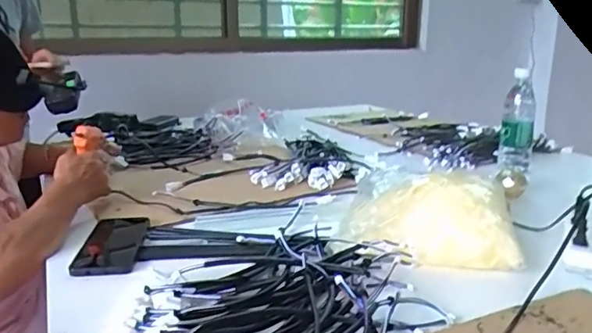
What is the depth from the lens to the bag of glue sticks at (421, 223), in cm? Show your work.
Edges: (340, 230), (518, 242)
Actual span parallel to the image plane ≈ 25.7 cm
Span in the image = √((518 - 340)² + (242 - 230)²) = 178 px
Focal length ≈ 500 px
Depth = focal length · actual span / span in the image = 500 · 25.7 / 178 = 72.2 cm
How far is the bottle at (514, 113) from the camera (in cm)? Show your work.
Edges: (523, 68), (513, 168)
Actual span parallel to the image plane ≈ 22.2 cm
Span in the image = √((523 - 513)² + (168 - 68)²) = 100 px
Depth = focal length · actual span / span in the image = 500 · 22.2 / 100 = 111.0 cm
